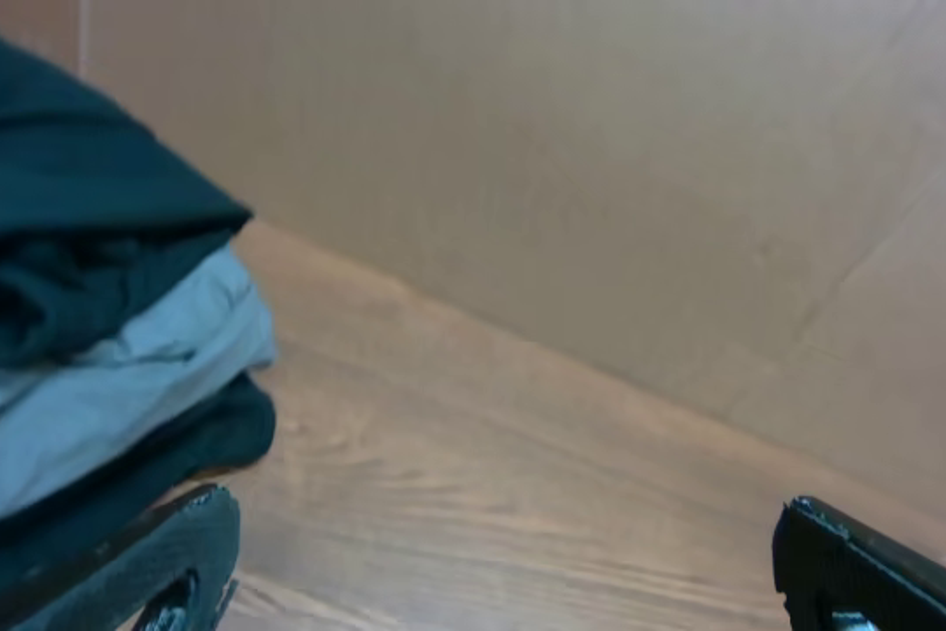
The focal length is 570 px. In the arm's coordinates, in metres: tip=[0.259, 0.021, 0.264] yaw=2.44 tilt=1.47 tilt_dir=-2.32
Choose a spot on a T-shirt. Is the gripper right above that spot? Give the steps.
T-shirt: at (55, 209)
Going straight down, the gripper lands: below the picture
Gap right in the picture ≈ -0.179 m
Gap up in the picture ≈ 0.180 m
Picture right, in the arm's axes = (cos(yaw), sin(yaw)) = (cos(2.44), sin(2.44)) = (-0.764, 0.645)
Picture up, in the arm's axes = (-sin(yaw), cos(yaw)) = (-0.645, -0.764)
Move = gap right * picture right + gap up * picture up = -0.179 * (-0.764, 0.645) + 0.180 * (-0.645, -0.764) = (0.021, -0.253) m
Target = tip + move = (0.259, 0.021) + (0.021, -0.253) = (0.280, -0.232) m
Length of the move = sqrt(0.021^2 + (-0.253)^2) = 0.254 m
Lined up (within 0.02 m)? 0.254 >= 0.02, so no
